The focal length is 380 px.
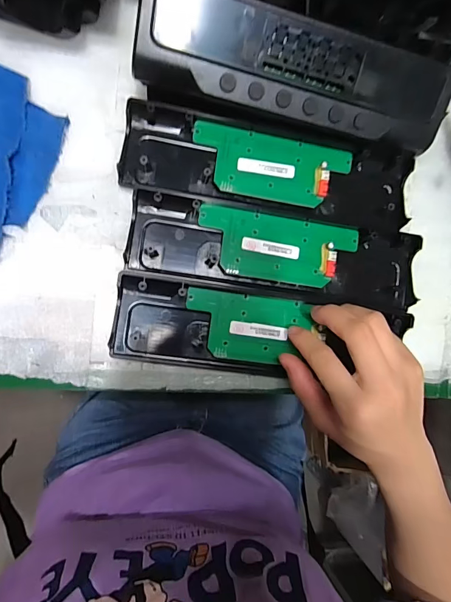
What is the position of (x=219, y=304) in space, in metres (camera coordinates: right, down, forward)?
(-0.005, 0.003, 0.307)

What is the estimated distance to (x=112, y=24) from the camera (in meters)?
0.32

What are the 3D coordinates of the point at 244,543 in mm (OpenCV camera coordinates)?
(15, 187, 289)

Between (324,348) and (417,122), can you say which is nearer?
(324,348)

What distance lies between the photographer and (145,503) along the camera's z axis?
0.38 metres

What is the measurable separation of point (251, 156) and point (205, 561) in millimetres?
317

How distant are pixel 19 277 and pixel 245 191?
19.3 cm

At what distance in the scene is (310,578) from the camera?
0.892ft

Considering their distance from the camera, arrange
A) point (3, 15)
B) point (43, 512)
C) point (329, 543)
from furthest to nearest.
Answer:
point (329, 543)
point (43, 512)
point (3, 15)

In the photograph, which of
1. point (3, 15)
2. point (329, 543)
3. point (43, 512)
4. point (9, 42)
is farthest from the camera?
point (329, 543)

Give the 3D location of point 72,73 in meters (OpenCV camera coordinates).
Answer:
(-0.125, -0.185, 0.306)

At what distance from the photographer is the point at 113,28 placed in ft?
1.04

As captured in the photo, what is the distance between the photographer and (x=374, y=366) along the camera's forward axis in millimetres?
247

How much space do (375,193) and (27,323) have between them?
1.042 ft

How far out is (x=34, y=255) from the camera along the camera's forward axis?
29.5 centimetres

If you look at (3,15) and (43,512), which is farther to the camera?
(43,512)

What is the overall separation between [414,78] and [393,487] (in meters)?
0.31

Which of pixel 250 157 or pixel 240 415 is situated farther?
pixel 240 415

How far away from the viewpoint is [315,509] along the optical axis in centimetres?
109.7

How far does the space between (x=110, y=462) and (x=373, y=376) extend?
31.0cm

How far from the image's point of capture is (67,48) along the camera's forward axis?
308mm

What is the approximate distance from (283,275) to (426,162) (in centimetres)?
17.2

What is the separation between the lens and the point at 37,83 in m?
0.30
